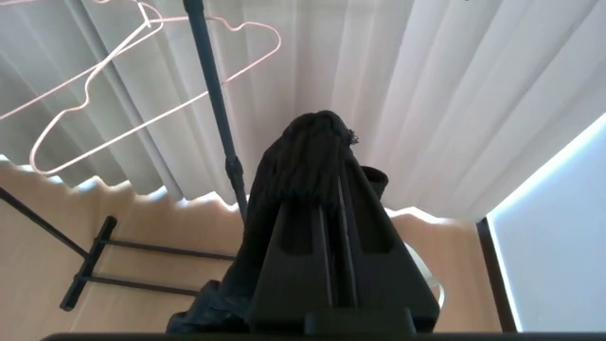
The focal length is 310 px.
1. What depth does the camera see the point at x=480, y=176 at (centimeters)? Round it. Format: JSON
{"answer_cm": 118}
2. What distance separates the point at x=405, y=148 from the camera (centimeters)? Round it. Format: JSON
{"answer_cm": 109}
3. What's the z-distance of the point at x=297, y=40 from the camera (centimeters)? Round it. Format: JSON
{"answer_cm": 81}
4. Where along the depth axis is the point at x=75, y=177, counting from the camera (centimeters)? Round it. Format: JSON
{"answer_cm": 148}
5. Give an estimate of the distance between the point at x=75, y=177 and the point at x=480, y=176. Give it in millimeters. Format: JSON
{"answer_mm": 1825}
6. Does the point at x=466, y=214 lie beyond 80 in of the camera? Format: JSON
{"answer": false}
